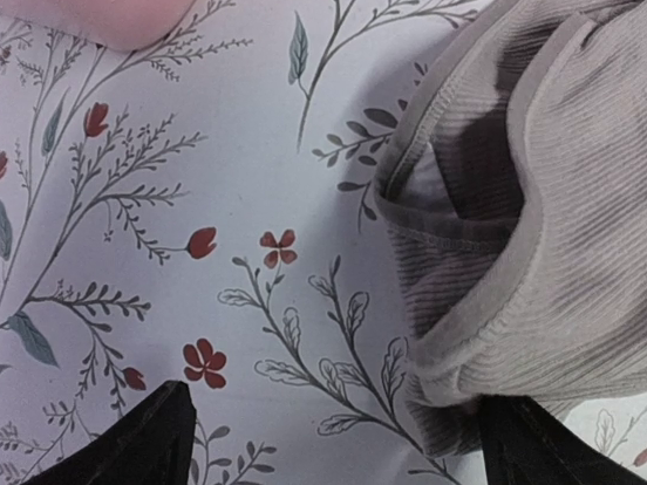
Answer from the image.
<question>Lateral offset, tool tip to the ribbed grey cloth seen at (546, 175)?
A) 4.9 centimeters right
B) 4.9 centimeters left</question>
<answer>A</answer>
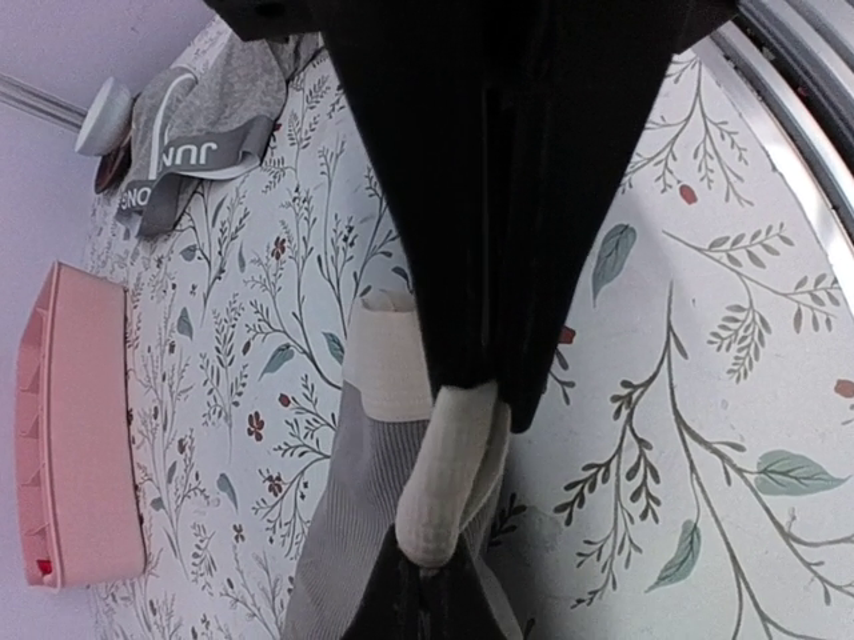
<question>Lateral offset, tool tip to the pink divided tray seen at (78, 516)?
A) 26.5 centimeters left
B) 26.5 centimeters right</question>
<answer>A</answer>
